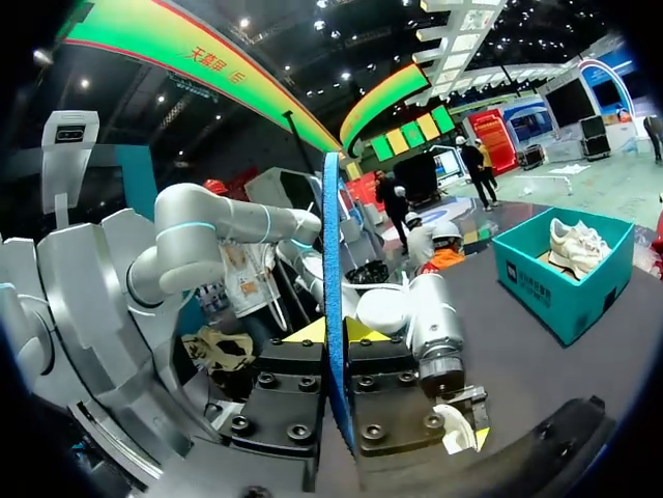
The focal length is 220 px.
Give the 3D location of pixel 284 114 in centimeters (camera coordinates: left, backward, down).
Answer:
(161.0, -618.2, -403.4)

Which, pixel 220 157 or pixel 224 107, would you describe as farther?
pixel 220 157

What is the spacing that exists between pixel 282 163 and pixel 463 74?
304.37 inches

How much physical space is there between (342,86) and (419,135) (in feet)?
10.582

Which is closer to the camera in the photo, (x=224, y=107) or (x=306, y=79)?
(x=224, y=107)

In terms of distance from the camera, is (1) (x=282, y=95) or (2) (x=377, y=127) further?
(2) (x=377, y=127)

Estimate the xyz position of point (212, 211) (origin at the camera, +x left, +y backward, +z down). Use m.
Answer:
(0.221, -0.356, -0.052)

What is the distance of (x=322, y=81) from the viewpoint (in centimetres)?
578.7

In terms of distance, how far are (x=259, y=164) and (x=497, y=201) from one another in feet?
23.765

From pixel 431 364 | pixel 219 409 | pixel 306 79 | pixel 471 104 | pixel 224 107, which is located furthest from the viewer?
pixel 471 104

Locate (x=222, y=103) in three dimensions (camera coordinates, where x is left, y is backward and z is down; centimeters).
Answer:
(326.6, -490.8, -396.8)

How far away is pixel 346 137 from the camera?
7.657m

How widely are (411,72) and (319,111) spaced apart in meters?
3.676

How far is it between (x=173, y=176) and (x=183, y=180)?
1.475 feet

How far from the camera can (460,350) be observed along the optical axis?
301 millimetres

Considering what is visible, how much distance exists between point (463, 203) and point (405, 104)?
15.017 feet

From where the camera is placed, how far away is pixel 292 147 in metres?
7.332

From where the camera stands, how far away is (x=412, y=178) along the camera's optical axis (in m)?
6.087

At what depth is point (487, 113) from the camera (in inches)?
208.17

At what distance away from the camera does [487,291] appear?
0.526 m

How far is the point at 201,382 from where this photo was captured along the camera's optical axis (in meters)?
0.772

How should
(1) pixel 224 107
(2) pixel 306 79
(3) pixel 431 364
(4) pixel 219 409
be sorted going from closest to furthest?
(3) pixel 431 364
(4) pixel 219 409
(1) pixel 224 107
(2) pixel 306 79

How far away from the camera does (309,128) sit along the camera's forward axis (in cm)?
719.7
